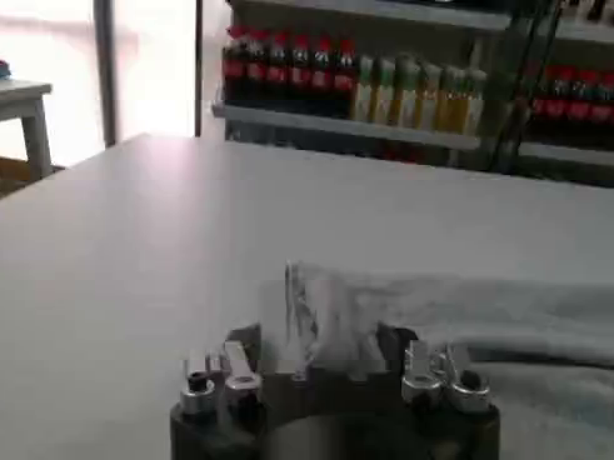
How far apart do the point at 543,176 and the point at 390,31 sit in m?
0.772

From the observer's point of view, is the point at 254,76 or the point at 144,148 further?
the point at 254,76

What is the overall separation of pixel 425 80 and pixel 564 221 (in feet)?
3.170

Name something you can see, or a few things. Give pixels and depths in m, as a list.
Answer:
- shirt [545,338]: 0.233 m

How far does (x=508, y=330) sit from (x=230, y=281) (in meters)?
0.178

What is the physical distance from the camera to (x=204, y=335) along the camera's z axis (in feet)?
0.763

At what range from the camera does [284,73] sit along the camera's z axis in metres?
1.319

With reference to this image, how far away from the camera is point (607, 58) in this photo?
155.6 cm

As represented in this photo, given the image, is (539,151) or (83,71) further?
(83,71)

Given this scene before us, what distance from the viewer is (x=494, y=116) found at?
4.291ft

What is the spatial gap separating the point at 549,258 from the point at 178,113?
1.911 m

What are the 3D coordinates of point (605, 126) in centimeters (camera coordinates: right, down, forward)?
(96.9, -33.4, 135.6)

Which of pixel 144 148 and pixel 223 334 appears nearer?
pixel 223 334

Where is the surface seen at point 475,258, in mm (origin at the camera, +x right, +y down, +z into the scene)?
(151, 25, 371)

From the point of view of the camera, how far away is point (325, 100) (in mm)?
1376

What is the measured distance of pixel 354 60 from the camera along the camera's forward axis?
132.8 cm

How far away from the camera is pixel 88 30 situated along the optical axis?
1.879 m

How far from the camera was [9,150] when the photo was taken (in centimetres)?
211.8
